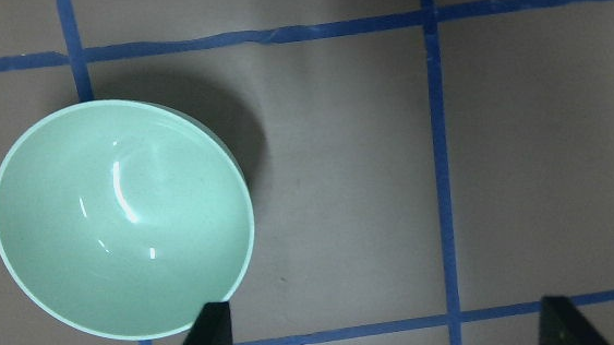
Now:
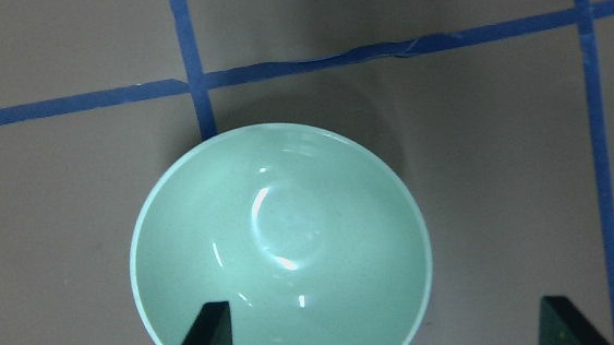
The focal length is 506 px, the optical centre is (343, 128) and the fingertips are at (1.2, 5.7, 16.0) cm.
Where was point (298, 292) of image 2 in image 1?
[149, 245]
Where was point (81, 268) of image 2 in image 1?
out of view
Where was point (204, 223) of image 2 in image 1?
[71, 179]
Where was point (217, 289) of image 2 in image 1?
[80, 237]
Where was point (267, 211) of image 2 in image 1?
[128, 175]
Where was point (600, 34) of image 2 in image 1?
[443, 35]
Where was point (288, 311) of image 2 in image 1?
[140, 260]
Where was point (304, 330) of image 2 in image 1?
[152, 276]
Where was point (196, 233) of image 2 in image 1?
[64, 187]
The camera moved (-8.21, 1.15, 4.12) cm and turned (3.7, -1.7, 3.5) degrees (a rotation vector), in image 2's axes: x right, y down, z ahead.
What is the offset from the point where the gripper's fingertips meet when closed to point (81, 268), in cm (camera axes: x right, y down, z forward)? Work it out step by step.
Same point in image 1: out of view, so can't triangulate
Depth ≈ 31.7 cm
Right of the camera = (x - centre x) × depth / focal length = (81 - 343) × 31.7 / 506 = -16.4 cm
Down from the camera = (y - centre y) × depth / focal length = (268 - 128) × 31.7 / 506 = 8.8 cm
From the fingertips = (right, down, depth) - fingertips = (-16.4, 8.8, 31.7) - (1.2, 5.7, 16.0) = (-17.6, 3.1, 15.7) cm
Between the fingers? no
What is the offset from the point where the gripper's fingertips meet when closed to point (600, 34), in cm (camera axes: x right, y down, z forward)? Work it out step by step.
Same point in image 1: (443, 35)
Lens distortion: small
Without the rotation = (443, 35) rotated by (-3.7, 1.7, -3.5) degrees = (453, 62)
Shift in x = 453 - 600 = -147 px
Pixels from centre = 453 - 343 = 110 px
Depth = (focal length × move right - pixels from centre × move ahead) / shift = (506 × (-8.21) - 110 × 4.12) / (-147) = (-4154.26 - 453.2) / (-147) = -4607.46 / (-147) = 31.3 cm
Right of the camera = (x - centre x) × depth / focal length = (600 - 343) × 31.3 / 506 = 15.9 cm
Down from the camera = (y - centre y) × depth / focal length = (34 - 128) × 31.3 / 506 = -5.8 cm
From the fingertips = (right, down, depth) - fingertips = (15.9, -5.8, 31.3) - (1.2, 5.7, 16.0) = (14.7, -11.5, 15.3) cm
Between the fingers? no
